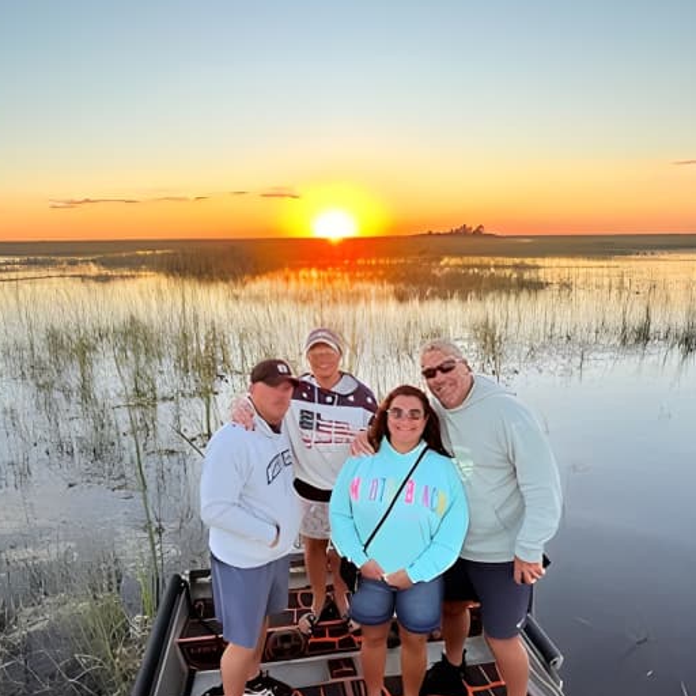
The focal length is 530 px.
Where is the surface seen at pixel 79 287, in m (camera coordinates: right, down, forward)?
(-8.63, -1.92, 16.89)

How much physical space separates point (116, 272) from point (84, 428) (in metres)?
16.0

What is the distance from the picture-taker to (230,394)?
8.51 meters

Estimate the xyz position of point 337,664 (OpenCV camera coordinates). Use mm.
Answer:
(-63, 1910, 3095)

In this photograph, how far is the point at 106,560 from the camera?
4.65 m

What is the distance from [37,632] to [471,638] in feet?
10.5

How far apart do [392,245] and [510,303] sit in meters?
36.0

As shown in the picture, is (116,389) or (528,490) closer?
(528,490)

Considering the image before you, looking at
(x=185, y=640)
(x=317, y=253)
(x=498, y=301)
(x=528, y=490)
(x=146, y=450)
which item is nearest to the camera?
(x=528, y=490)

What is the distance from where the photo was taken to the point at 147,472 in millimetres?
6420

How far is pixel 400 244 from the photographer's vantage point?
53.6 m

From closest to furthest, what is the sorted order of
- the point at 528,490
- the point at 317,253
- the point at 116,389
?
the point at 528,490, the point at 116,389, the point at 317,253

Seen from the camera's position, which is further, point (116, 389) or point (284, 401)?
point (116, 389)

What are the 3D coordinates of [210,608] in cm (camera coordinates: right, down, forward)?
(-94, 176, 345)

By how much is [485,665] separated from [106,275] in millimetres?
20933

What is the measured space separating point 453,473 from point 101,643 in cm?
283

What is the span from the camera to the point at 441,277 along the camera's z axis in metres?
19.8

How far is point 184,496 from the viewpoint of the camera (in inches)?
234

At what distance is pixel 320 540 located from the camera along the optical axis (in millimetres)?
3259

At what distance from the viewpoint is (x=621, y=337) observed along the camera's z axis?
12.3 meters

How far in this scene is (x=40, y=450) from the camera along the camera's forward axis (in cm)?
689

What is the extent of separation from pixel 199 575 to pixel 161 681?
91 cm

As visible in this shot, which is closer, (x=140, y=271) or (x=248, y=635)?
(x=248, y=635)
